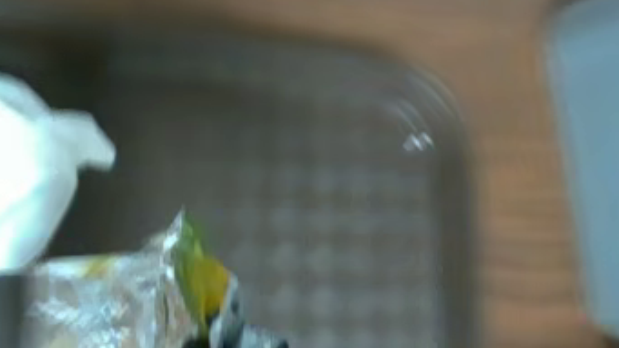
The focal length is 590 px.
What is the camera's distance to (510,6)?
33.9cm

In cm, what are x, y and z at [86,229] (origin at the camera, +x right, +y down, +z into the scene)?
(-8.6, 2.1, 21.8)

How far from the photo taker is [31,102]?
0.686 feet

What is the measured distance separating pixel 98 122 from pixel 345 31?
0.128 metres

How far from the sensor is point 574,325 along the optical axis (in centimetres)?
32.4

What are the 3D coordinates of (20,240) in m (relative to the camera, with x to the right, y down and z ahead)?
(-0.101, 0.023, 0.195)

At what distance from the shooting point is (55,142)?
0.206 metres

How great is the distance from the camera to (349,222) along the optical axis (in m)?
0.270

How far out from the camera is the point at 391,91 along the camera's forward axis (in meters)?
0.287

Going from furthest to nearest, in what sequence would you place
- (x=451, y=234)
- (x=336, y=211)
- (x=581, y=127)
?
(x=581, y=127), (x=451, y=234), (x=336, y=211)

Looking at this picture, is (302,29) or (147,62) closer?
(147,62)

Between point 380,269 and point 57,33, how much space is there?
0.172m

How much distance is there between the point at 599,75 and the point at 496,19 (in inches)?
2.30

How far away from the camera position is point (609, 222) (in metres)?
0.316

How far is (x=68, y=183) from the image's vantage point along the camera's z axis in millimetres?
206

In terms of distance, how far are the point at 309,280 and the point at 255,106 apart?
0.079 m

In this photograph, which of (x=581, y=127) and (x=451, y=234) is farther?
(x=581, y=127)

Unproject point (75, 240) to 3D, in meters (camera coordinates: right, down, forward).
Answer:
(-0.090, 0.025, 0.216)

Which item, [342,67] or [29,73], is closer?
[29,73]

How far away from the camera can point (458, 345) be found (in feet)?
0.937

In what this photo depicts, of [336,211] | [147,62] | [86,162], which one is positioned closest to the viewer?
[86,162]

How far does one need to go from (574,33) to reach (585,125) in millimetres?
50

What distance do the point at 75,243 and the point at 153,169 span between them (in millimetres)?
42
